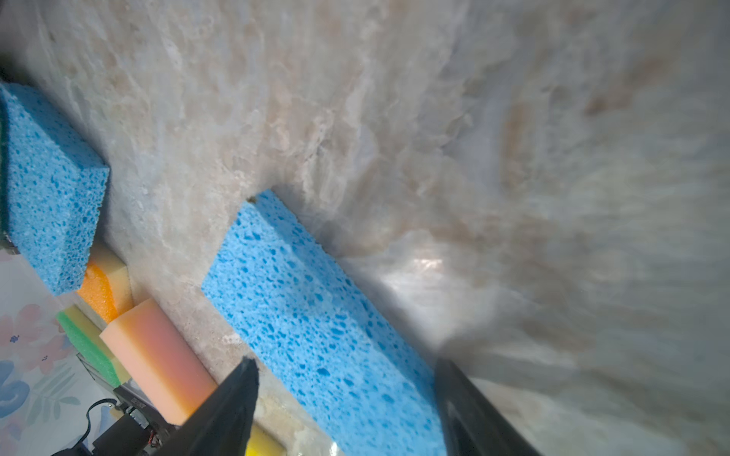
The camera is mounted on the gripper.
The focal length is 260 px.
- If the hand keeps moving straight where it points, how far until the fingertips are level with the lone blue sponge? Tell me briefly.
- 1.1 cm along the approach axis.
- In tool terms, how much left/right and up/down until the tool tip points at the lone blue sponge? Tell me briefly.
- Shift it 1.0 cm left and 1.2 cm up.
